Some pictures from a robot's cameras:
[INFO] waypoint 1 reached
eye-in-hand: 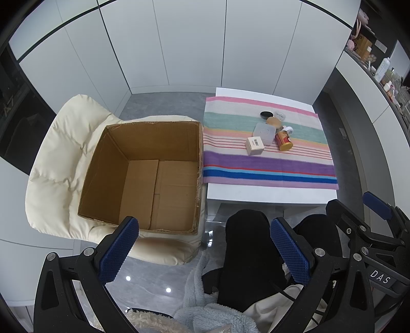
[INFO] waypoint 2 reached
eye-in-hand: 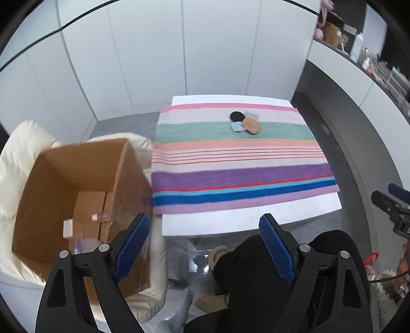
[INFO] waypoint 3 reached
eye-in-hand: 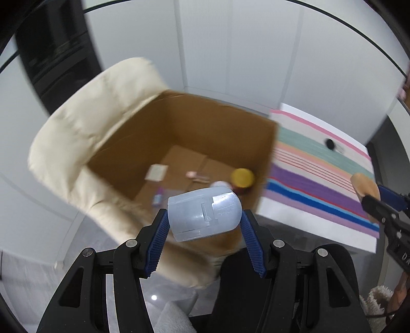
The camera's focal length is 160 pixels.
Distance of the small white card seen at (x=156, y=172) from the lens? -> 41.7 centimetres
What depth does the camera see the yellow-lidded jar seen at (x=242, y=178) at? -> 39.7 centimetres
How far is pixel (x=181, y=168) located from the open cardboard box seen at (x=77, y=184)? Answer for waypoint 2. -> 34.2 centimetres
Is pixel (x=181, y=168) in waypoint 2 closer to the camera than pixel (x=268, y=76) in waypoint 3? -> yes
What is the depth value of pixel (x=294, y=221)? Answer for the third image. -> 35.4 centimetres
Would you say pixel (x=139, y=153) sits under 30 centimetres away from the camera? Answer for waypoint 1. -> no
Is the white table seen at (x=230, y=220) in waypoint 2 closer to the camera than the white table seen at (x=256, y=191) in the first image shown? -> yes
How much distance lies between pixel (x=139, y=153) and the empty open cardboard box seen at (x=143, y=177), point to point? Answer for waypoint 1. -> 8.9 centimetres
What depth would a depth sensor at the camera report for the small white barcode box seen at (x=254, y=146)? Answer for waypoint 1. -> 51.6 centimetres
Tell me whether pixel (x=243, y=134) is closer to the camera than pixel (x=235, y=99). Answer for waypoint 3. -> yes
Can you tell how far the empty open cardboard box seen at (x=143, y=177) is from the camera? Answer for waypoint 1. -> 55.9 centimetres
